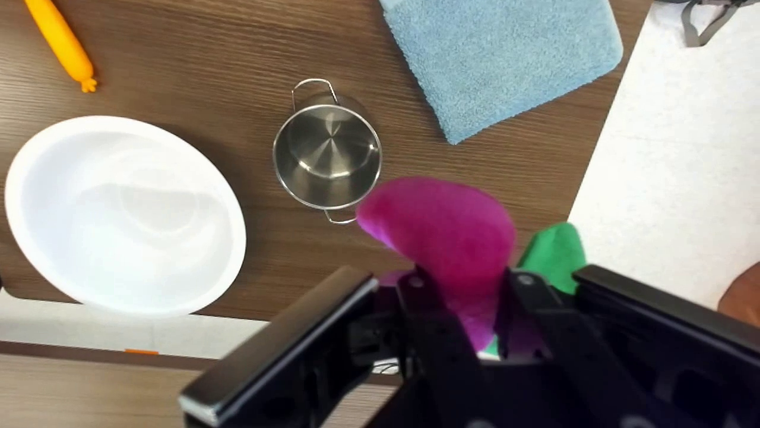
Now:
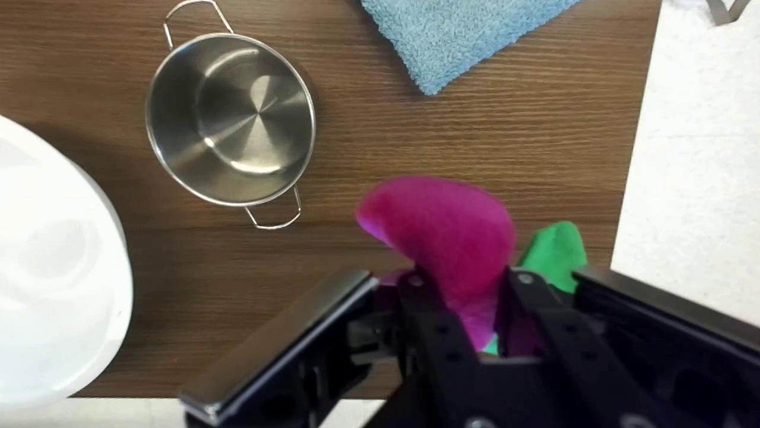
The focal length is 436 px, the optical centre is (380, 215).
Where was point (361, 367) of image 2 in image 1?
on the gripper
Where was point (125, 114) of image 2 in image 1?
[237, 125]
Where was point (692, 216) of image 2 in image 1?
[635, 206]
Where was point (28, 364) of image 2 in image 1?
[155, 288]
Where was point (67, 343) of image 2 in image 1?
[183, 277]
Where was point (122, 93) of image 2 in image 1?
[237, 111]
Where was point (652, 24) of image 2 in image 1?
[604, 112]
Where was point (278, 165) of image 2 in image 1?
[341, 174]
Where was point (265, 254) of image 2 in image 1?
[320, 230]
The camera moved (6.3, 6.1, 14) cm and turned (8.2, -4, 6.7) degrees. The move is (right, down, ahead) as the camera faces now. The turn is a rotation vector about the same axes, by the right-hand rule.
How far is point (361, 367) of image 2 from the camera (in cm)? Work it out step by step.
Same point in image 1: it moves with the camera, so can't triangulate
Depth ≈ 12.3 cm
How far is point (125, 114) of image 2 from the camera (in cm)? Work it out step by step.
Same point in image 1: (237, 125)
Lens distortion: small
Without the rotation = (237, 125) rotated by (-8.2, 4, -6.7) degrees = (266, 204)
Parallax in x = 266 - 125 = 141 px
Pixels from centre = 266 - 380 = -114 px
Depth = (focal length · move right - pixels from centre · move ahead) / parallax = (436 · 6.3 - (-114) · 14) / 141 = (2746.8 - (-1596)) / 141 = 4342.8 / 141 = 30.8 cm
